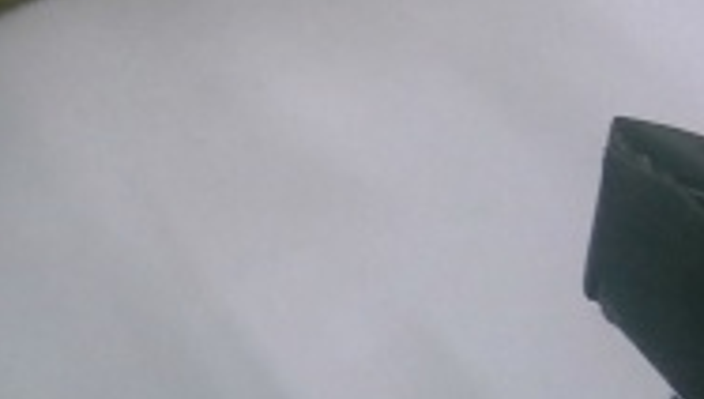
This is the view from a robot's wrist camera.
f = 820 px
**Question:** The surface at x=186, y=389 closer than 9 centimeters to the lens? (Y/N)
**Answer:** N

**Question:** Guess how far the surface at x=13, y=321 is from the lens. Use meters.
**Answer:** 0.200 meters

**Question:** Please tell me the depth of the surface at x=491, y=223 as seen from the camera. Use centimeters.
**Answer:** 22.6 centimeters

